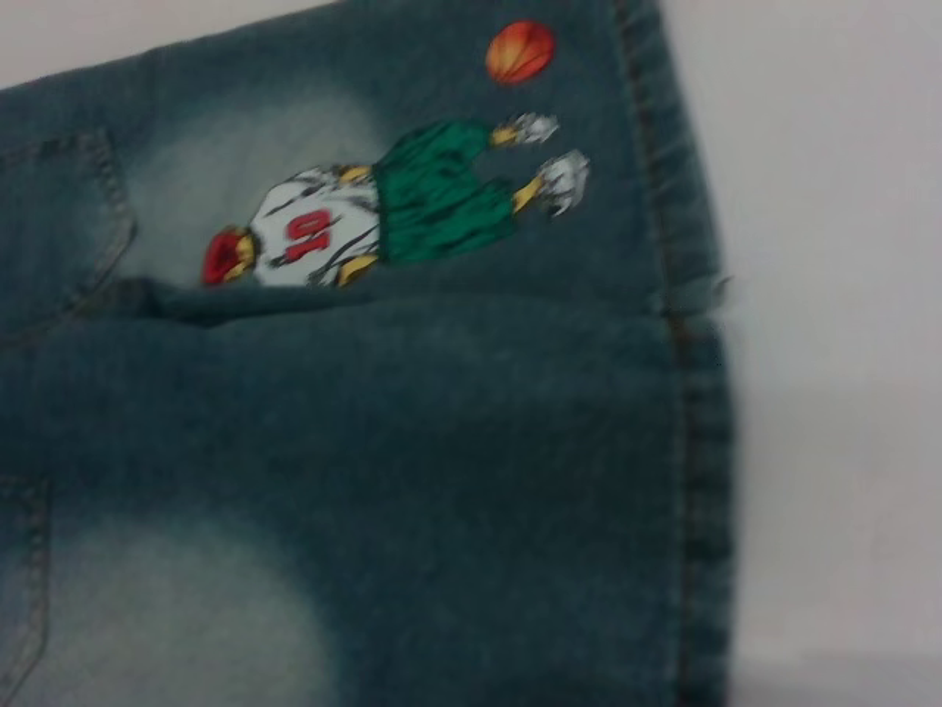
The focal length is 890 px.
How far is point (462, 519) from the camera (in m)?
0.271
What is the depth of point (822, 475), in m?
0.239
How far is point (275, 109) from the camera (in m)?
0.362
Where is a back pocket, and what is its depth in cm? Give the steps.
Location: (24, 500)
Endpoints: (24, 480), (24, 678)
Size in pixels = 678 - 480 = 198 px
Physical size ≈ 7.1 cm
Depth = focal length · physical size / size in pixels = 890 · 7.1 / 198 = 31.9 cm
